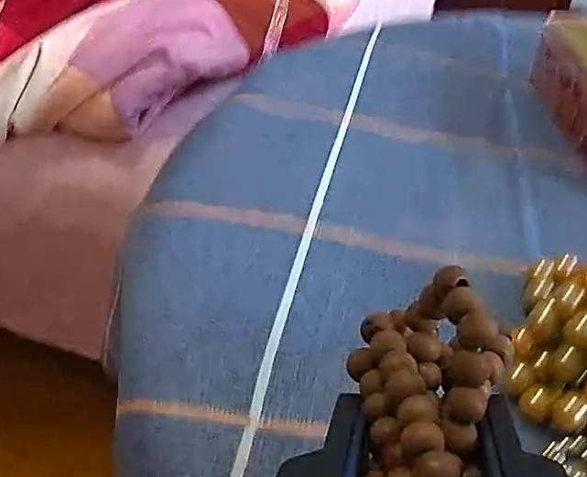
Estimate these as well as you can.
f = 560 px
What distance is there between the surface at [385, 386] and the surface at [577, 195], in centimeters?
about 18.6 cm
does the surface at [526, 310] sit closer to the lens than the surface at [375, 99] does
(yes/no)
yes
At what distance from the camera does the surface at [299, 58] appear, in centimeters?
about 33.1 cm
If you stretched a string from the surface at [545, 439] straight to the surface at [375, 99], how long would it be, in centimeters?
about 20.6 cm
